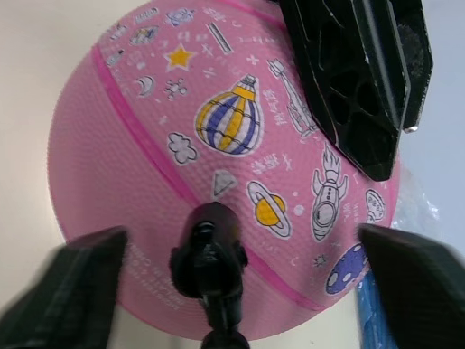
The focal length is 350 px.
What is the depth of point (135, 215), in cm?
10.9
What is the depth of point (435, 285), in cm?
6.7
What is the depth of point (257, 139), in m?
0.101
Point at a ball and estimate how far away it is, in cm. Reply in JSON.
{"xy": [183, 113], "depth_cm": 10.2}
